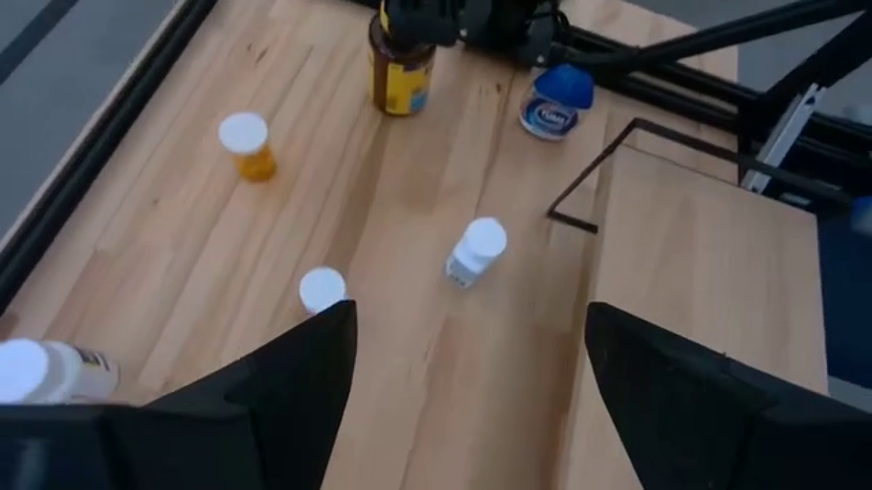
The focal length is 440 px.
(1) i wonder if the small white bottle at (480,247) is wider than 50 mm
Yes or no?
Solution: No.
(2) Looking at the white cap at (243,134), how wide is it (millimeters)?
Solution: Around 44 mm.
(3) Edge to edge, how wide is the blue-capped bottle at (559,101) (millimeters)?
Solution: Around 64 mm.
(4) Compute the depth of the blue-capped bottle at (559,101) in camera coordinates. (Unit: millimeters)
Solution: Around 497 mm.
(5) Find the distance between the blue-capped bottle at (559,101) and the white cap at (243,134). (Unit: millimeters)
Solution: Around 338 mm.
